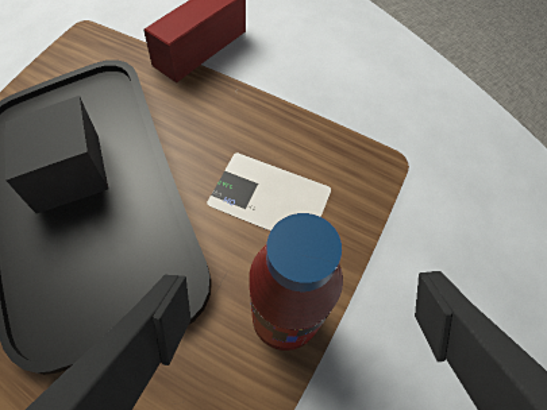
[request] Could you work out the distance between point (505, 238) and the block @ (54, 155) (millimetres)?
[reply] 364 mm.
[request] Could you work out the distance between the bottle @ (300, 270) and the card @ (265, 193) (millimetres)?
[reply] 177 mm.
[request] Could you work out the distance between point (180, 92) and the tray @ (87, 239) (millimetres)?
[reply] 163 mm.
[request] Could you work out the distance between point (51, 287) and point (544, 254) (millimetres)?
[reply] 404 mm.
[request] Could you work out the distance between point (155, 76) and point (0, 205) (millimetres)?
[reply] 193 mm.
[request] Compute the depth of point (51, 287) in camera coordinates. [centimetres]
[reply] 28.9 cm.
